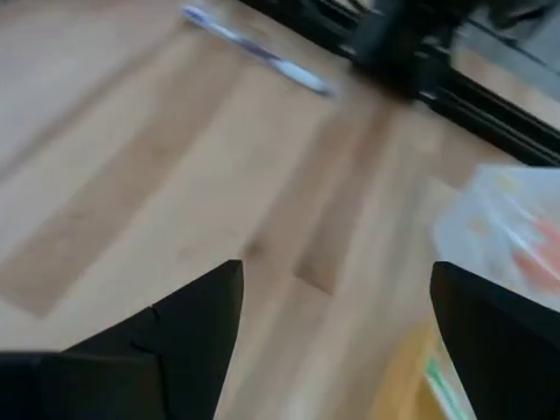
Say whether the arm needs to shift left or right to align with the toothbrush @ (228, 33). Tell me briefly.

The toothbrush @ (228, 33)? left.

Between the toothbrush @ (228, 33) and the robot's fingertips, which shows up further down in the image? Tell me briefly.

The robot's fingertips are further down in the image.

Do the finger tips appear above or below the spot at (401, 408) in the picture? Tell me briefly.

The finger tips appear above the spot at (401, 408) in the picture.

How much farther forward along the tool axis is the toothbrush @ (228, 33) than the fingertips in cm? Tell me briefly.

Around 37.3 centimeters to go.

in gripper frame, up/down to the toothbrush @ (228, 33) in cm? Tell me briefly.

Offset is 9.4 centimeters up.

